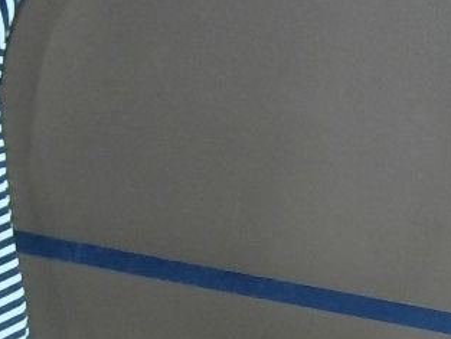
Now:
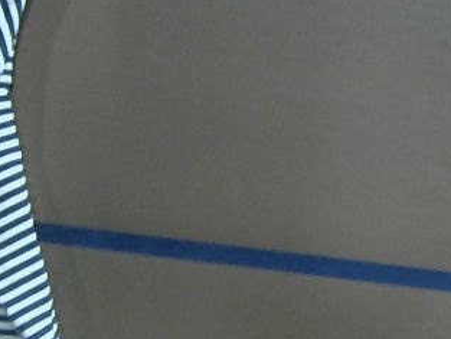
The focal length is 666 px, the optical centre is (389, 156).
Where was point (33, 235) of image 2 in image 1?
[12, 246]
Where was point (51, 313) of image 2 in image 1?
[25, 332]
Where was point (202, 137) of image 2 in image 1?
[203, 152]
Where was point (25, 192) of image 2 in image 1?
[6, 198]
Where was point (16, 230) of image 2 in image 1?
out of view
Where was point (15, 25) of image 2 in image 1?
[9, 15]
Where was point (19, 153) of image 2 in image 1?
[3, 156]
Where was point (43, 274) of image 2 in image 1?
[20, 289]
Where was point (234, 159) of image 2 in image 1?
[235, 178]
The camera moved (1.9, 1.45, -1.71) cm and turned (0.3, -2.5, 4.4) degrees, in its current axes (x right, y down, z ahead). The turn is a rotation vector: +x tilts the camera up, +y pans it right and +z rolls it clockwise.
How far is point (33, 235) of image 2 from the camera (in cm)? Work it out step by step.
Match in image 1: (12, 246)
Lens distortion: small
Corrected for the turn = (12, 246) rotated by (-0.3, 2.5, -4.4) degrees = (57, 274)
Parallax in y = 274 - 235 = 39 px
Pixels from centre = 274 - 156 = 118 px
Depth = (focal length * move down - pixels from centre * move ahead) / parallax = (666 * 1.45 - 118 * (-1.71)) / 39 = (965.7 - (-201.78)) / 39 = 1167.48 / 39 = 29.9 cm
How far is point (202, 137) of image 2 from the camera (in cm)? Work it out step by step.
Match in image 1: (203, 152)
Lens distortion: small
Corrected for the turn = (203, 152) rotated by (-0.3, 2.5, -4.4) degrees = (234, 169)
Parallax in x = 234 - 202 = 32 px
Pixels from centre = 234 - 389 = -155 px
Depth = (focal length * move right - pixels from centre * move ahead) / parallax = (666 * 1.9 - (-155) * (-1.71)) / 32 = (1265.4 - 265.05) / 32 = 1000.35 / 32 = 31.3 cm
